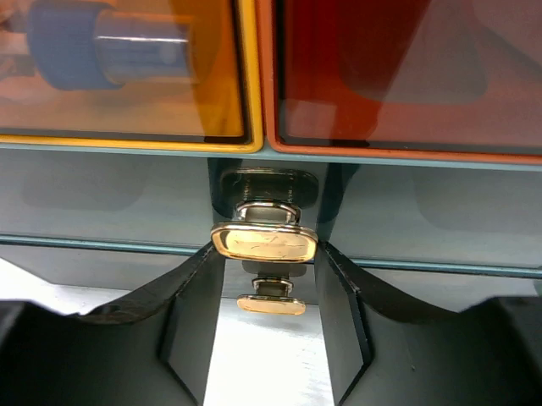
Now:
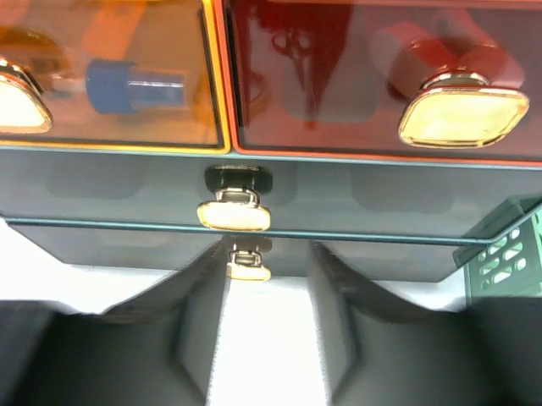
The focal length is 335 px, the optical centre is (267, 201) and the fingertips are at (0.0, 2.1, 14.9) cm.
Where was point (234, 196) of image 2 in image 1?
[264, 213]
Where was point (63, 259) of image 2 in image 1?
[51, 280]
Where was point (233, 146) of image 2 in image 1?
[267, 141]
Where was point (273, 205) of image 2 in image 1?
[315, 223]
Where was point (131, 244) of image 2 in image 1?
[128, 267]
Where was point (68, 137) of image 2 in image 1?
[12, 127]
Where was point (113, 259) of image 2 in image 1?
[110, 281]
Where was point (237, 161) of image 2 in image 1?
[272, 164]
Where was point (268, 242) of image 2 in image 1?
[302, 267]
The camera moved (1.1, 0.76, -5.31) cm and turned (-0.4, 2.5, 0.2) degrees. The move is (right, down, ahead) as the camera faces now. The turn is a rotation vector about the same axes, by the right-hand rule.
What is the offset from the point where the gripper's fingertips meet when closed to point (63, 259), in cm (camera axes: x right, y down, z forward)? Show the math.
In image 1: (51, 280)
Lens distortion: small
Corrected for the turn = (51, 280) rotated by (0.4, -2.5, -0.2) degrees = (30, 281)
Parallax in x = 30 - 63 = -33 px
Pixels from centre = 30 - 267 = -237 px
Depth = (focal length * move right - pixels from centre * move ahead) / parallax = (335 * 1.1 - (-237) * (-5.31)) / (-33) = (368.5 - 1258.47) / (-33) = -889.97 / (-33) = 27.0 cm
Right of the camera ≈ -16.7 cm
Down from the camera ≈ 4.7 cm
From the fingertips = (right, down, depth) - fingertips = (-16.7, 4.7, 27.0) - (0.0, 2.1, 14.9) = (-16.7, 2.6, 12.1) cm
Is that point where the fingertips would close? no
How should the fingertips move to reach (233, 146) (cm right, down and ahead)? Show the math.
In image 1: (267, 141)
Lens distortion: small
Corrected for the turn = (267, 141) rotated by (0.4, -2.5, -0.2) degrees = (252, 139)
Parallax in x = 252 - 233 = 19 px
Pixels from centre = 252 - 267 = -15 px
Depth = (focal length * move right - pixels from centre * move ahead) / parallax = (335 * 1.1 - (-15) * (-5.31)) / 19 = (368.5 - 79.65) / 19 = 288.85 / 19 = 15.2 cm
Right of the camera = (x - centre x) * depth / focal length = (233 - 267) * 15.2 / 335 = -1.5 cm
Down from the camera = (y - centre y) * depth / focal length = (146 - 201) * 15.2 / 335 = -2.5 cm
From the fingertips = (right, down, depth) - fingertips = (-1.5, -2.5, 15.2) - (0.0, 2.1, 14.9) = (-1.5, -4.6, 0.3) cm
Is that point where the fingertips would close? no
